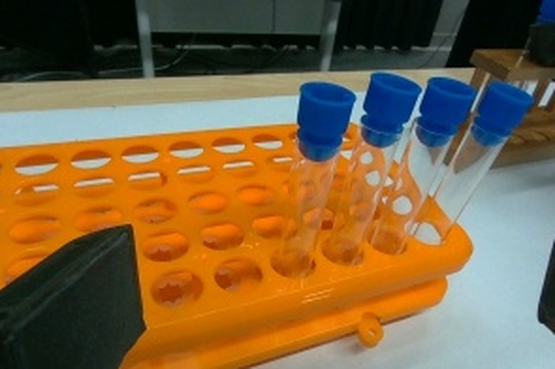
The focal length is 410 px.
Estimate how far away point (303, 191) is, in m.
0.14
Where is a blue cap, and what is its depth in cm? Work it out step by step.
Position in the image: (326, 100)
Edge pixels: (321, 161), (328, 84)
Size in the image = √((328 − 321)² + (161 − 84)²) = 77 px
Real size ≈ 2.3 cm
Distance = focal length × real size ÷ size in the image = 410 × 2.3 ÷ 77 = 12.2 cm
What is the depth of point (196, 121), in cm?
32.9
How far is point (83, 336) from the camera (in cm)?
6.7
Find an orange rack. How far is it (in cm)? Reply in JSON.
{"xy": [0, 202], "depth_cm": 16.5}
